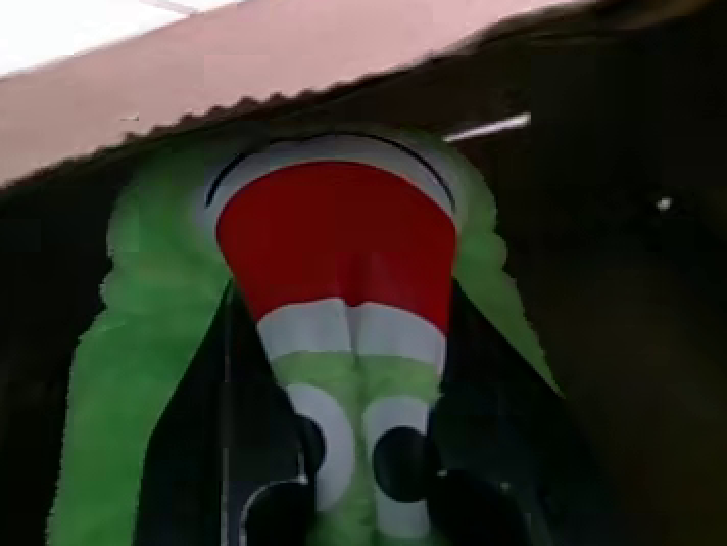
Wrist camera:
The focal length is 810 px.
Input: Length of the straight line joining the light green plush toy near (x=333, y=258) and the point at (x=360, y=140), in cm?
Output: Between the light green plush toy near (x=333, y=258) and the point at (x=360, y=140), the distance is 2.1 cm.
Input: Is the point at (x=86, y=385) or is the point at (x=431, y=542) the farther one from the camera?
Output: Measured from the camera, the farther of the point at (x=86, y=385) and the point at (x=431, y=542) is the point at (x=86, y=385).
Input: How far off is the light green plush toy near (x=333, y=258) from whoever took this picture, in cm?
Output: The light green plush toy near (x=333, y=258) lies at roughly 7.2 cm from the camera.
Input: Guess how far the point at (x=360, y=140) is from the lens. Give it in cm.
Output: The estimated depth of the point at (x=360, y=140) from the camera is 8.8 cm.
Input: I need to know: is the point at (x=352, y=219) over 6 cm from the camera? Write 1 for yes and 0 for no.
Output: 1
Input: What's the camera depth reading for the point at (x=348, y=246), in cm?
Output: The distance from the camera to the point at (x=348, y=246) comes out to 7.4 cm.
